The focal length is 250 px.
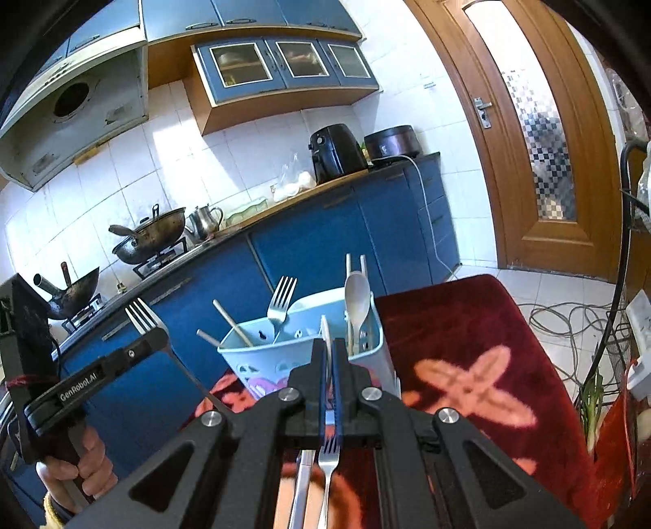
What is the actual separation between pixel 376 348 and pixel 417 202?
1.15 meters

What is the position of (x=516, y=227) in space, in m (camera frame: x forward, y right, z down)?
(1.113, 1.099, -0.321)

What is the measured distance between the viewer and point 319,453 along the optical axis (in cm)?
23.5

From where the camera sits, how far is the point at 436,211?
4.286ft

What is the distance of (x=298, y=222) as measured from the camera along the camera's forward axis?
0.82m

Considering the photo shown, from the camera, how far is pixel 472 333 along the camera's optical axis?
321 mm

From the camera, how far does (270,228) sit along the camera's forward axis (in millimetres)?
763

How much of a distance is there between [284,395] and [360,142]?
72.13 inches

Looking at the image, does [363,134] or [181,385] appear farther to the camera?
[363,134]

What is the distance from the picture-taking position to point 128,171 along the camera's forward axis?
2.660 feet

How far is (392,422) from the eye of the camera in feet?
0.21

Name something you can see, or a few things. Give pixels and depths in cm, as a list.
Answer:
- single blue caddy (265,358): 25.2 cm
- cloth (468,326): 33.9 cm

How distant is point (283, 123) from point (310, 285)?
1027 mm

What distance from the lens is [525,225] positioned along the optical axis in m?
1.06

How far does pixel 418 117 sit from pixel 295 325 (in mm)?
1521

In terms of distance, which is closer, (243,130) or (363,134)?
(243,130)

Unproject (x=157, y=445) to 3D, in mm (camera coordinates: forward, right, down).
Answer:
(573, -583, 563)
